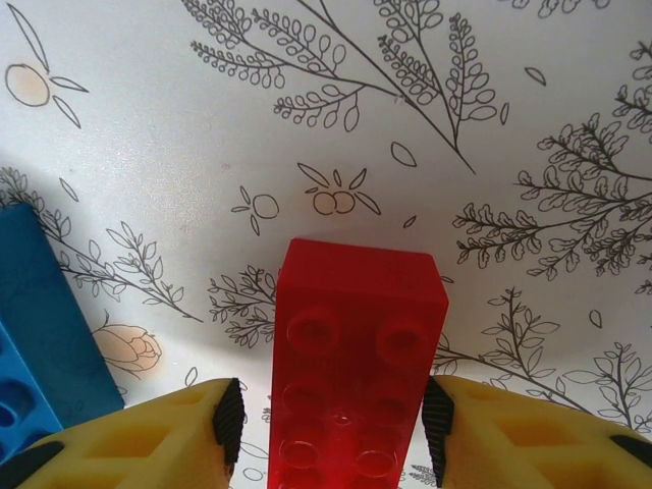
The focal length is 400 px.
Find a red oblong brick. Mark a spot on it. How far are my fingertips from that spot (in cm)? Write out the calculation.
Where the fingertips would meet: pixel (334, 395), depth ≈ 9.3 cm
Red oblong brick: pixel (357, 378), depth ≈ 7.9 cm
Forward = object depth − fingertip depth = 7.9 − 9.3 = -1.4 cm
Right of the fingertips ≈ 0.4 cm
Down from the fingertips ≈ -0.9 cm
Straight-line distance = √(forward² + right² + down²) = √((-1.4)² + 0.4² + (-0.9)²) = 1.7 cm
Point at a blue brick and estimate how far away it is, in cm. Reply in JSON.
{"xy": [41, 326], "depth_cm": 8.9}
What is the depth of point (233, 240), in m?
0.09
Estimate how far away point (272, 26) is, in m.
0.07
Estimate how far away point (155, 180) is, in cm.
8.5
